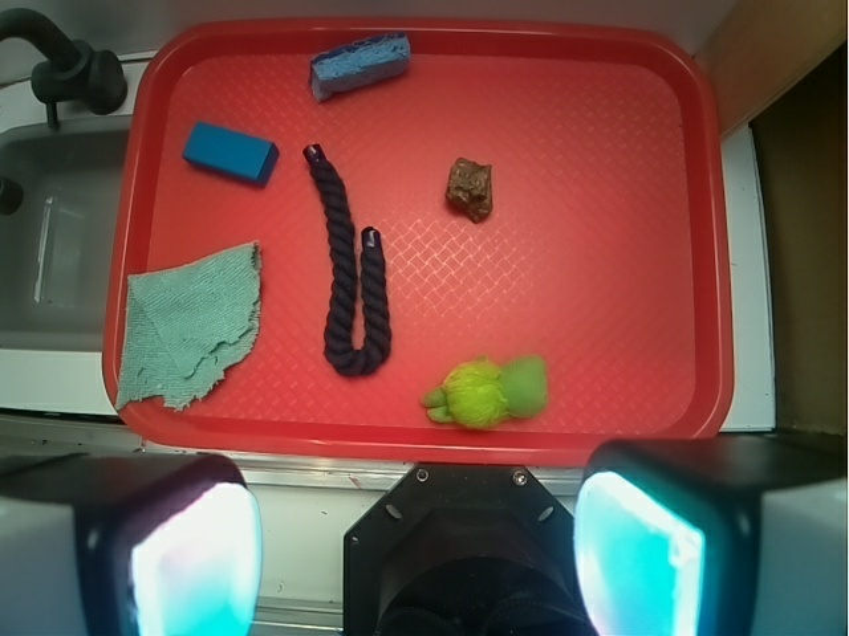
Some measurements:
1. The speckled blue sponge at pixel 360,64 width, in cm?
About 3.3cm
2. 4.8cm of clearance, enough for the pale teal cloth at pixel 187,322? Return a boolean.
False
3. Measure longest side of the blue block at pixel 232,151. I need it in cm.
About 7.2cm
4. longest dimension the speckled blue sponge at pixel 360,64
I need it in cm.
About 8.0cm
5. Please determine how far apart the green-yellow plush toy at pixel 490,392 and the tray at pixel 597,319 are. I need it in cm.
About 10.4cm
